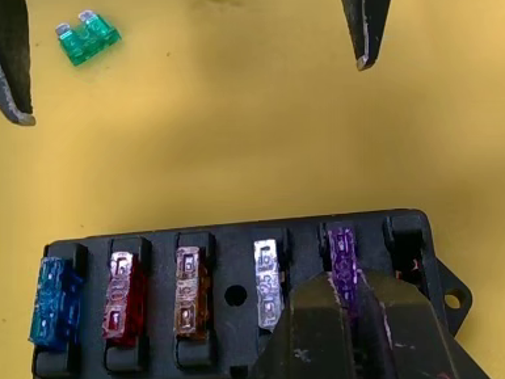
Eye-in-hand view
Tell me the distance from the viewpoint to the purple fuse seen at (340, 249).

4.2 in

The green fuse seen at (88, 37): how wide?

0.7 in

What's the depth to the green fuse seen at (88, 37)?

6.4 in

